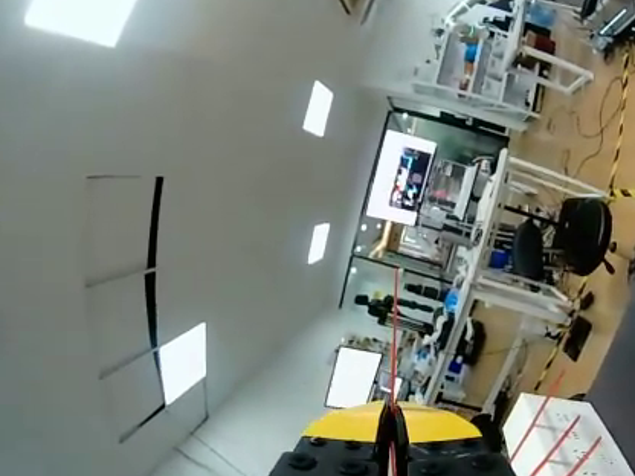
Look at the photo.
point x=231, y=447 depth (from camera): 102.1 in
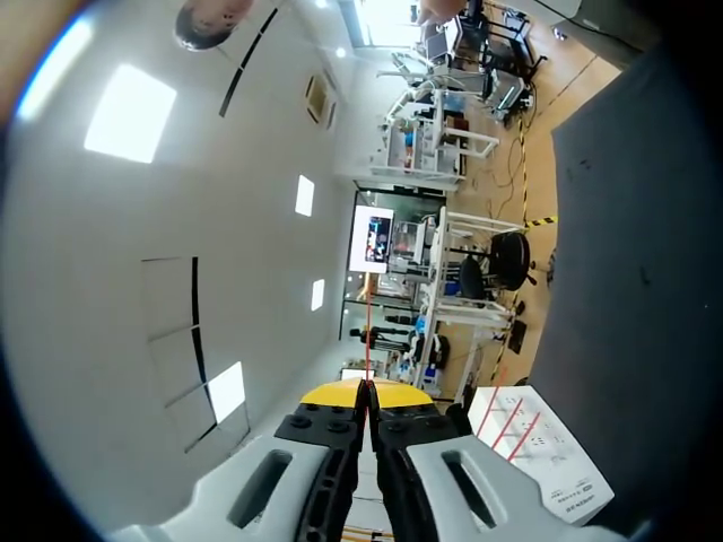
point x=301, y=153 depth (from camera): 120.2 in
